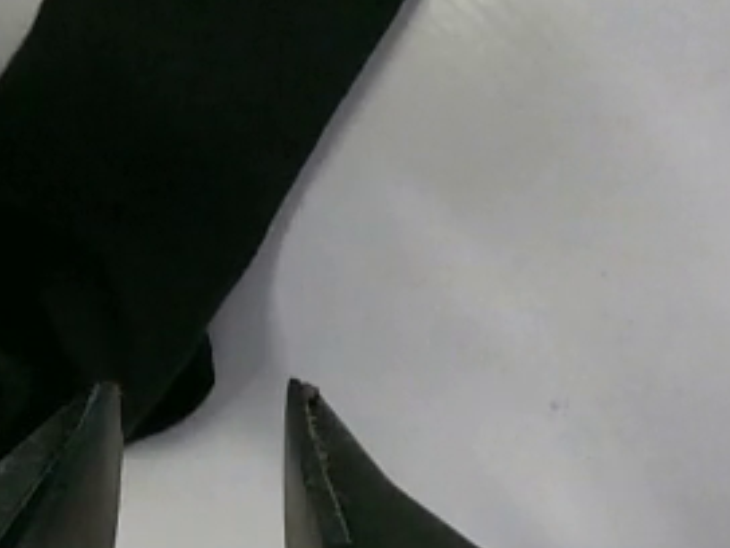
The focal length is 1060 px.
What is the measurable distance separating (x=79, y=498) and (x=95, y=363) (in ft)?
0.57

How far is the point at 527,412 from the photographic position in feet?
0.86

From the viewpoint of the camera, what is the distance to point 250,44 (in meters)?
0.27

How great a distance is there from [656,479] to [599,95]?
3.60 inches

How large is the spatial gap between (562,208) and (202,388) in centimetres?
10.2

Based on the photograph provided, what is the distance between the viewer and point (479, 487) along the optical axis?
0.874ft

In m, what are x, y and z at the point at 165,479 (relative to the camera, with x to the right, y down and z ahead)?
(-0.055, 0.056, 0.283)

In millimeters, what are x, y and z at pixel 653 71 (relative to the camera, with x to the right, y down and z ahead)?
(66, -47, 254)

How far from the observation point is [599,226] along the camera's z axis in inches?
10.15

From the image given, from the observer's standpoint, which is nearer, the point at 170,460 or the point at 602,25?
the point at 602,25

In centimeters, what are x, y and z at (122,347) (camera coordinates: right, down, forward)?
(-6.4, 2.0, 27.4)

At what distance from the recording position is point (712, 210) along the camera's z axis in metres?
0.25

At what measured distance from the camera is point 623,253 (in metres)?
0.26

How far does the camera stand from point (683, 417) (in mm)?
256

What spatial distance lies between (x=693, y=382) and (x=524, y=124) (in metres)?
0.07

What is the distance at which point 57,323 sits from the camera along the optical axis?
0.28m

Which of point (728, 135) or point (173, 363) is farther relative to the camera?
point (173, 363)

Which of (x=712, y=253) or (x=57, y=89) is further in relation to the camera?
(x=57, y=89)

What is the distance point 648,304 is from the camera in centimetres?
25.7

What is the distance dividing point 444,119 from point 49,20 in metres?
0.11

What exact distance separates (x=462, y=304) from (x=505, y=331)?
12 millimetres
